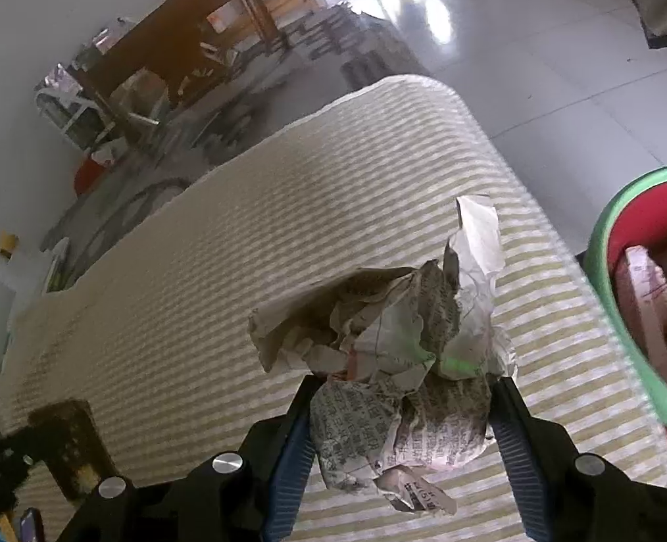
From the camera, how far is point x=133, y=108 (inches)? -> 29.1 in
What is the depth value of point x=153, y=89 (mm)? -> 721 mm
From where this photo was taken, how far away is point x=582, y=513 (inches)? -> 2.1 in
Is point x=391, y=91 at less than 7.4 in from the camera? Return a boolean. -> false
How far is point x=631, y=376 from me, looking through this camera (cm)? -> 14.5 cm
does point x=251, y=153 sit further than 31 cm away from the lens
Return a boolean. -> true
